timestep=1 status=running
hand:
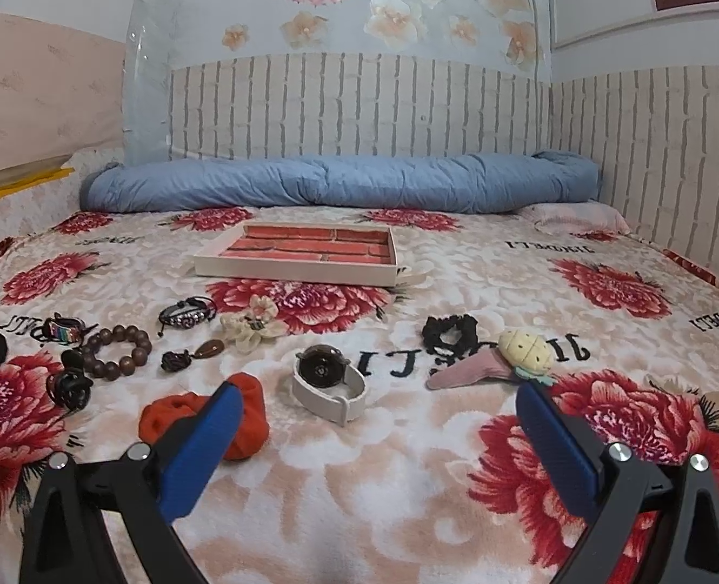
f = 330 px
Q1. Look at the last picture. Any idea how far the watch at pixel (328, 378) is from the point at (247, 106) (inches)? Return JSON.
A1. {"result_in": 55.1}

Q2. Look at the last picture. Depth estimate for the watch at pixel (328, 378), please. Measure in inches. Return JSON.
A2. {"result_in": 11.6}

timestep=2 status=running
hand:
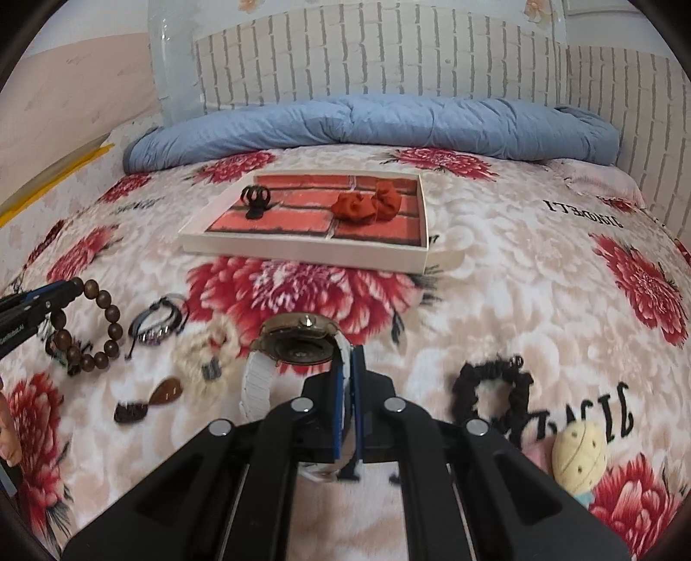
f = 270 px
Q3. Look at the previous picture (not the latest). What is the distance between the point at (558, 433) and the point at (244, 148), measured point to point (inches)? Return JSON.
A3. {"result_in": 60.9}

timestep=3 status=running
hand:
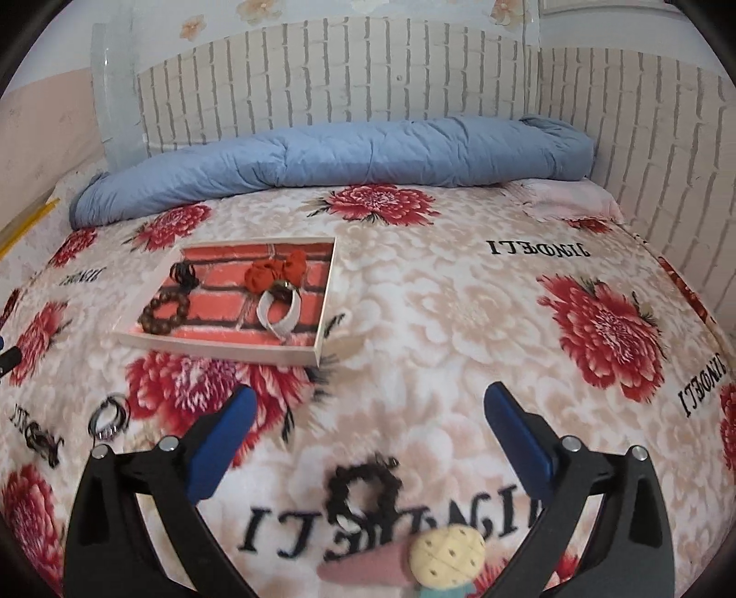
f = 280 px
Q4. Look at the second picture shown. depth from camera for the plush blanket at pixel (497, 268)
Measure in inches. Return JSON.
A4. {"result_in": 11.0}

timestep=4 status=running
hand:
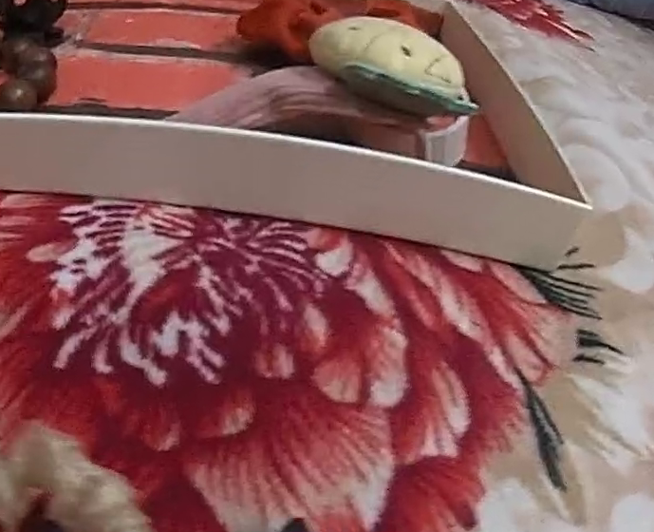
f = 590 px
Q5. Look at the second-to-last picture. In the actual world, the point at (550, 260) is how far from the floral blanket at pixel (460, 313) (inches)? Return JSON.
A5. {"result_in": 11.1}

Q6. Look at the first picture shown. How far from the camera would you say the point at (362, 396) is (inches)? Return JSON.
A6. {"result_in": 9.8}

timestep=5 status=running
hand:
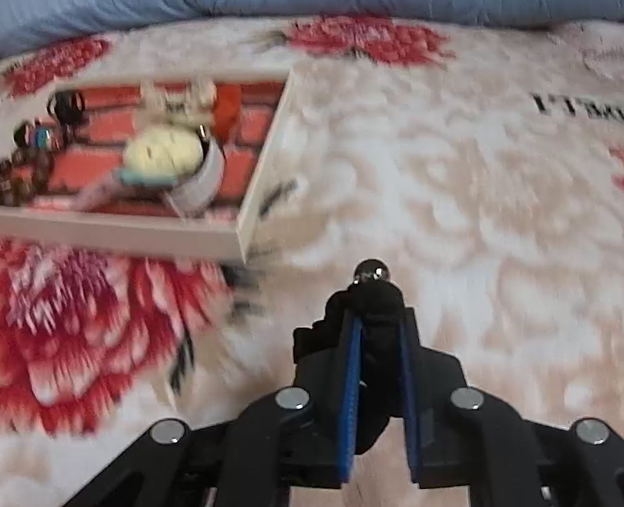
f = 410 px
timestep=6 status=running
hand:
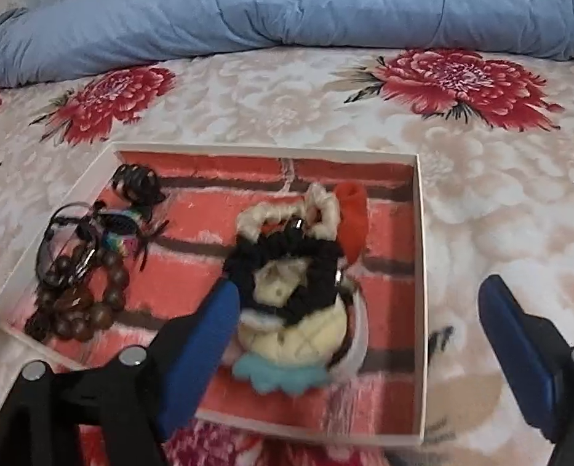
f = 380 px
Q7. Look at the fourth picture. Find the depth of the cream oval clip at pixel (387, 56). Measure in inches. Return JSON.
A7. {"result_in": 8.1}

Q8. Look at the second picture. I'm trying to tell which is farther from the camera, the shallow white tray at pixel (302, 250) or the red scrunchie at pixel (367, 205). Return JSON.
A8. {"result": "red scrunchie"}

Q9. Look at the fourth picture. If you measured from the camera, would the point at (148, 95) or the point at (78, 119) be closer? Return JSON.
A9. {"result": "point at (78, 119)"}

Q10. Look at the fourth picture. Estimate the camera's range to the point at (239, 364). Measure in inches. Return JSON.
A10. {"result_in": 6.2}

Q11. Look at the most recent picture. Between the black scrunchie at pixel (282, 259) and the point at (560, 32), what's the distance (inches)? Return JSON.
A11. {"result_in": 24.4}

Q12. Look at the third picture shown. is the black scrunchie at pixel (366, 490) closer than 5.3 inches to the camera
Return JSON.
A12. {"result": false}

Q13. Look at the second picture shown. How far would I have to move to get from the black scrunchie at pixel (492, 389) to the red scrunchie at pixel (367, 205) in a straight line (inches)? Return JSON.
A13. {"result_in": 10.3}

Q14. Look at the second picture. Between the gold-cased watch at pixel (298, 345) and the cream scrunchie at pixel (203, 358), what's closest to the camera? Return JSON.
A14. {"result": "gold-cased watch"}

